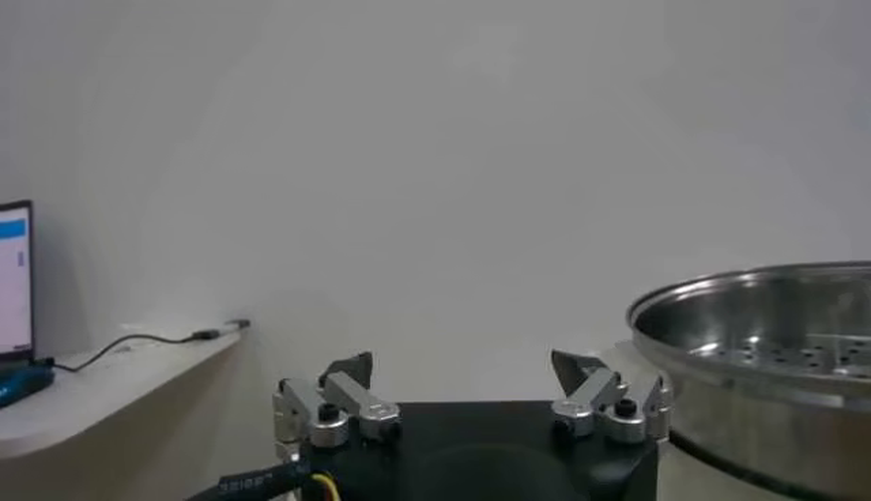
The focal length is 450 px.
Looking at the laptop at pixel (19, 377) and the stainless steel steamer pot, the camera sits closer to the stainless steel steamer pot.
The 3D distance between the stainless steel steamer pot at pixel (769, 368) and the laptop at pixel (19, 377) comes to 71 cm.
